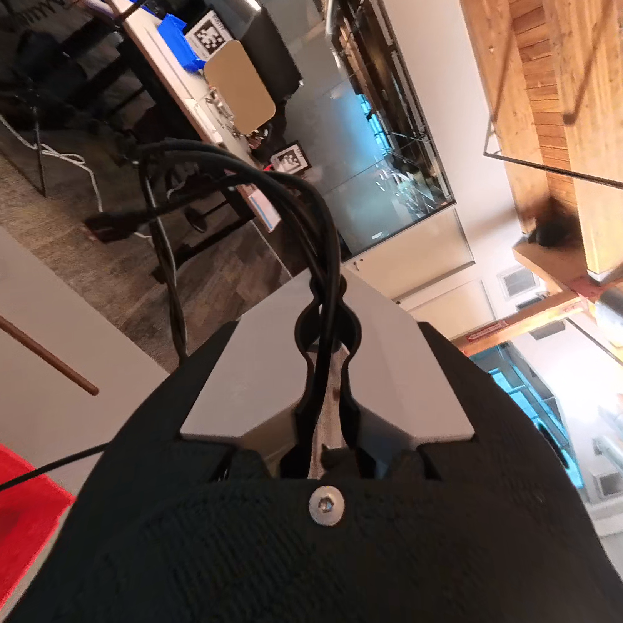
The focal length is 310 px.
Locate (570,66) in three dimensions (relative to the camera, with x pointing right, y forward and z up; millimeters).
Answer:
(1834, 1967, 1742)

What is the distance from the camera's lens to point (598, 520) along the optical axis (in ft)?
16.318

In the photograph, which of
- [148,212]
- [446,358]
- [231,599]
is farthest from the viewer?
[148,212]

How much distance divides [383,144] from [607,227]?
7.799 feet

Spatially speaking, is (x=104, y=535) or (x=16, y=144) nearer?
(x=104, y=535)

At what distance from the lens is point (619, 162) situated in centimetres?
227.6

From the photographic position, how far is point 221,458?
0.064 m

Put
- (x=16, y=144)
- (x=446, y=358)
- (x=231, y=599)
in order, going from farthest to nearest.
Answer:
1. (x=16, y=144)
2. (x=446, y=358)
3. (x=231, y=599)

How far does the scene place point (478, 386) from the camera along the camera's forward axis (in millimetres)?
74

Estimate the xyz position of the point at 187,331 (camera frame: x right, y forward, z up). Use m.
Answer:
(-0.824, 2.151, -0.121)

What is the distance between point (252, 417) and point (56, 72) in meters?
2.424

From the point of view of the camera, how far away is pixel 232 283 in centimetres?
294.5

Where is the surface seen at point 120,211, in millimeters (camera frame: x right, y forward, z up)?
(-1245, 2063, 666)

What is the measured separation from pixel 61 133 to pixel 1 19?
691 mm

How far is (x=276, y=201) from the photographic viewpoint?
0.112 m

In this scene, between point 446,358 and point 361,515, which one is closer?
point 361,515

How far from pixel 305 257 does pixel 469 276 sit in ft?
15.910

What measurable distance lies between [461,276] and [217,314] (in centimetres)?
349.1

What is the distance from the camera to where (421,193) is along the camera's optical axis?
12.464 feet

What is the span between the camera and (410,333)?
91 millimetres

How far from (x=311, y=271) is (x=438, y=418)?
2.67 inches

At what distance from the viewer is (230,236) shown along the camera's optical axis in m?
3.334
